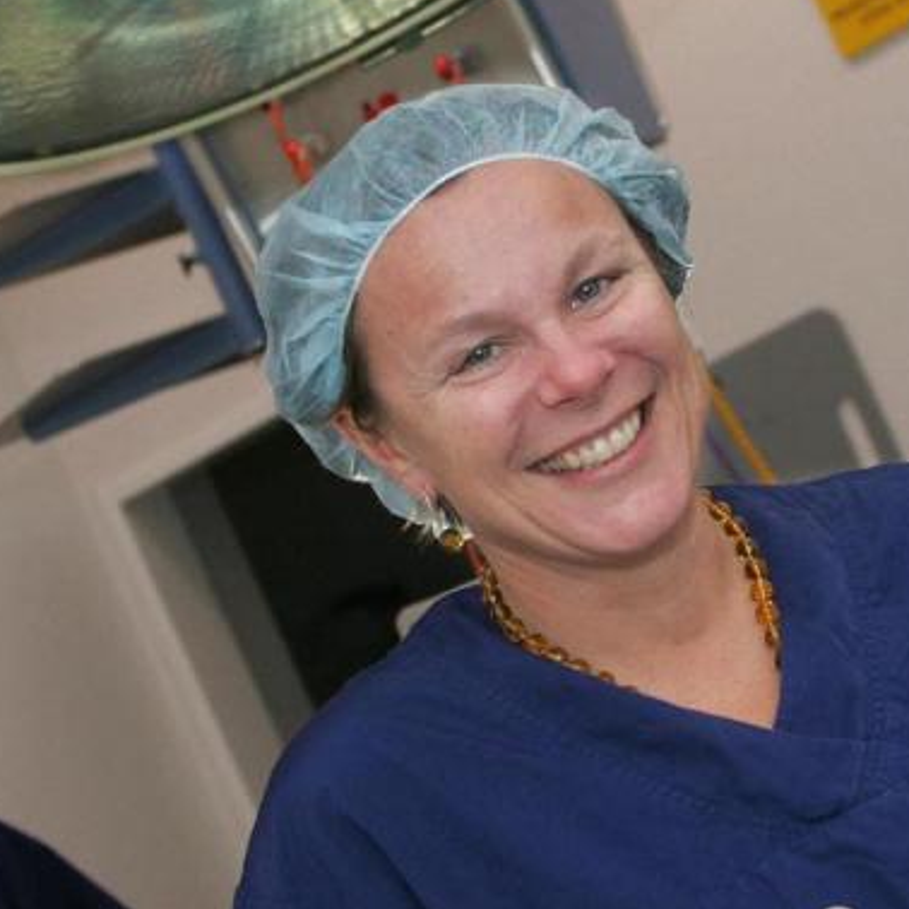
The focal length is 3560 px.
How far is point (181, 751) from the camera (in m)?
5.197
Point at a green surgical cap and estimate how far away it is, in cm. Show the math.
Position in the image: (390, 191)
Endpoints: (270, 345), (602, 109)
Span in pixels = sqrt((602 - 270)^2 + (345 - 109)^2) = 407 px
Actual span: about 22.8 cm
Depth = focal length * actual span / span in pixels = 3560 * 22.8 / 407 = 199.4 cm
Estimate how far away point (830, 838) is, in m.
1.904
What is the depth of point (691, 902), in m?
1.893
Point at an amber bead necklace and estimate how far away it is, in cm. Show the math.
Position in the image: (604, 674)
Endpoints: (491, 619), (770, 575)
Span in pixels = sqrt((770 - 491)^2 + (619 - 575)^2) = 282 px
Actual span: about 16.2 cm
Depth = focal length * actual span / span in pixels = 3560 * 16.2 / 282 = 204.5 cm
